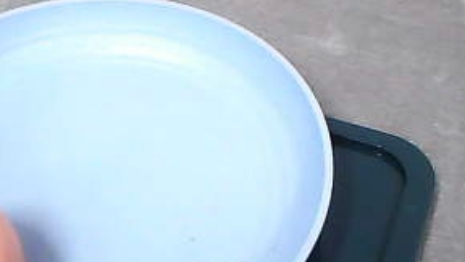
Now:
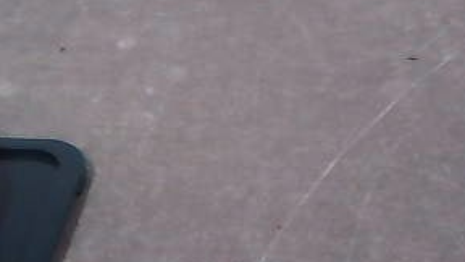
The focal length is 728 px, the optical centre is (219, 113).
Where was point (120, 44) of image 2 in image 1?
out of view
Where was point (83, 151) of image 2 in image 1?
[429, 156]
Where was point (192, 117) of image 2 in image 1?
out of view
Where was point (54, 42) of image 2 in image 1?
out of view
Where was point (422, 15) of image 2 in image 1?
out of view
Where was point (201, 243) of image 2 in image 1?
out of view
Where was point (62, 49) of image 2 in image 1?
out of view
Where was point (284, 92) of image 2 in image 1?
out of view
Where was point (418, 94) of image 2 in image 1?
out of view
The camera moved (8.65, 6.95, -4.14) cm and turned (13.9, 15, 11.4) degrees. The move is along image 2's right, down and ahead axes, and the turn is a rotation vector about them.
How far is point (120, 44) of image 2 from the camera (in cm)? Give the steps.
Same point in image 1: out of view, so can't triangulate
Estimated depth ≈ 47.6 cm
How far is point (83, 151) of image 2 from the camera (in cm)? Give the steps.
Same point in image 1: (429, 156)
Lens distortion: small
With the camera's turn undone = (429, 156) rotated by (-13.9, -15, -11.4) degrees = (259, 309)
Disparity in x = 259 − 83 = 176 px
Pixels from centre = 259 − 219 = 40 px
Depth = (focal length × move right − pixels from centre × move ahead) ÷ disparity = (728 × 8.65 − 40 × (-4.14)) ÷ 176 = (6297.2 − (-165.6)) ÷ 176 = 6462.8 ÷ 176 = 36.7 cm
